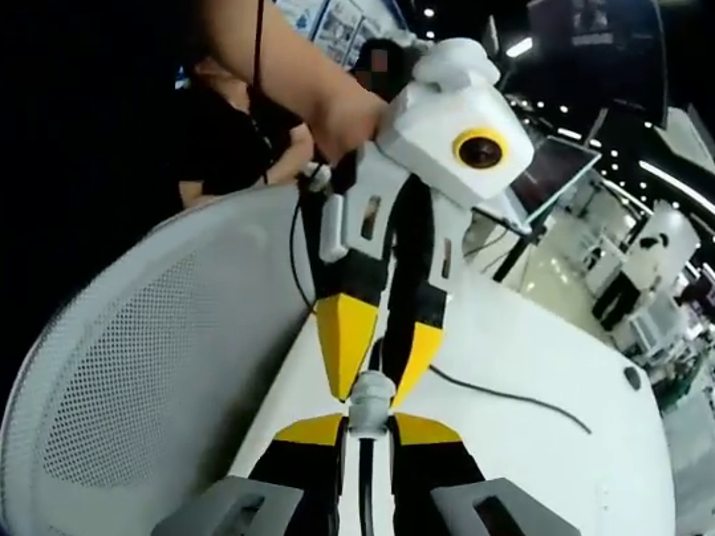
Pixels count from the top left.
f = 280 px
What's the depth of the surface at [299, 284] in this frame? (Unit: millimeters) Approximately 361 millimeters.
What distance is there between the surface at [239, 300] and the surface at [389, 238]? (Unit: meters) Approximately 0.202 meters.
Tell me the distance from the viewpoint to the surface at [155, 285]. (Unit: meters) Approximately 0.186 meters.
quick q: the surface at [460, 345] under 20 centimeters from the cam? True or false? False.
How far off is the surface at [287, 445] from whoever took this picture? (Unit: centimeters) Approximately 7.4 centimeters.
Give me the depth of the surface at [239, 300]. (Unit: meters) Approximately 0.278 meters.
